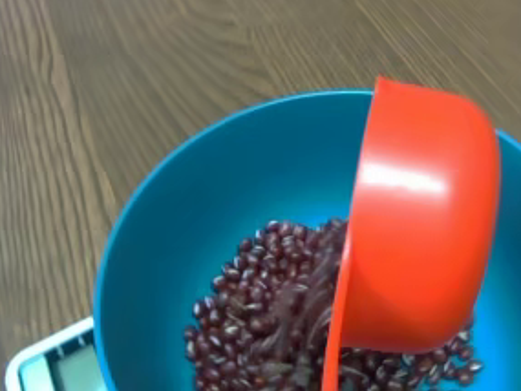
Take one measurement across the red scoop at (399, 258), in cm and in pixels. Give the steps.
Physical size ≈ 3.0 cm
Edge pixels: (345, 249), (483, 273)
Apparent size = √((483 − 345)² + (273 − 249)²) = 140 px
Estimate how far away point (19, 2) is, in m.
0.448
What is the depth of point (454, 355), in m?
0.244
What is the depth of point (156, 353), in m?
0.217
